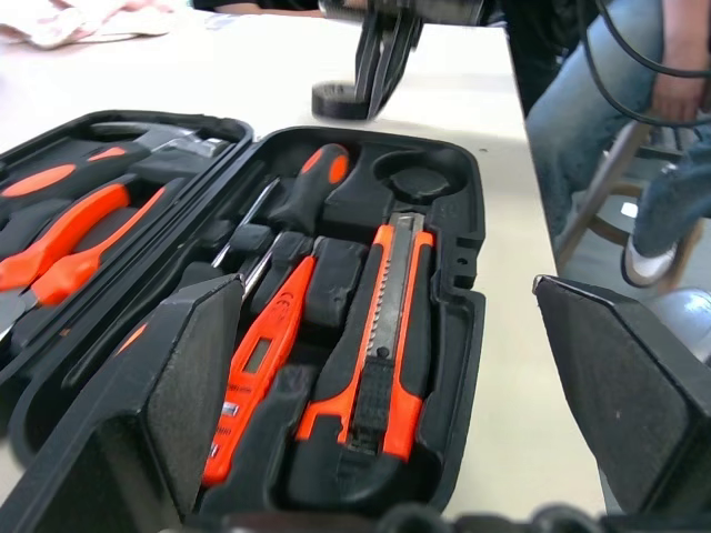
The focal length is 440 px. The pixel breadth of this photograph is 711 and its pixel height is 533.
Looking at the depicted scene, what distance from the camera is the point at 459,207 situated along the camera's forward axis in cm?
23.9

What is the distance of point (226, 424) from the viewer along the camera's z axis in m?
0.143

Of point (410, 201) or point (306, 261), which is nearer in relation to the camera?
point (306, 261)

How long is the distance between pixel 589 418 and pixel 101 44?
635 mm

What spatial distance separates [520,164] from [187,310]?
282mm

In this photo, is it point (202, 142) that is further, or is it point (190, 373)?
point (202, 142)

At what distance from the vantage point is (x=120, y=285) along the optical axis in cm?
18.6

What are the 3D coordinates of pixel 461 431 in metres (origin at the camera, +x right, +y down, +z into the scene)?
(0.033, 0.051, 0.137)

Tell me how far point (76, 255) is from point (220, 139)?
144mm

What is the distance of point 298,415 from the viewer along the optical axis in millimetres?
145

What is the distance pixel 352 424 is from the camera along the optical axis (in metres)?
0.142

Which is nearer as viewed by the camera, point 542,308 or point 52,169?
point 542,308

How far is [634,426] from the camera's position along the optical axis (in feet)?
0.222

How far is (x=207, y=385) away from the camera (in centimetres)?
7.7

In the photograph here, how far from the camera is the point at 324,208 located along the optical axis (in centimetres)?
24.3

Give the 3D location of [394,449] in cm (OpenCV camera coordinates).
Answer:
(1.2, 5.6, 13.6)

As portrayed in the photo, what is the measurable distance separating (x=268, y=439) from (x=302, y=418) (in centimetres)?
1.3
